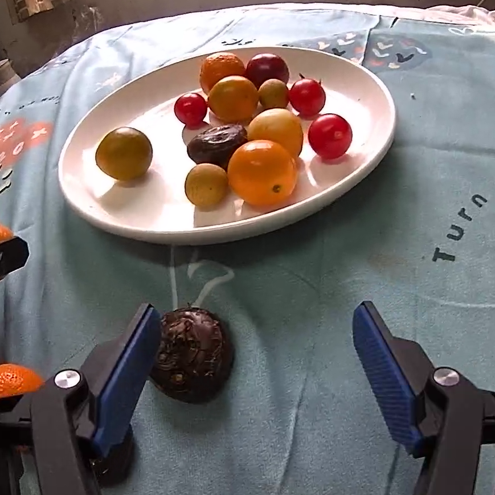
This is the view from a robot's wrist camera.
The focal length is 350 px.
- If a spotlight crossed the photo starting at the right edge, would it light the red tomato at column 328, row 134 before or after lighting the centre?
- Before.
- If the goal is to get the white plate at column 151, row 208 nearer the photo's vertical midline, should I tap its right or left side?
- Left.
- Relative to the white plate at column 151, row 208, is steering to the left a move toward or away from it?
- Toward.
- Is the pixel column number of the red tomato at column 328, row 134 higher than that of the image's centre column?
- Yes.
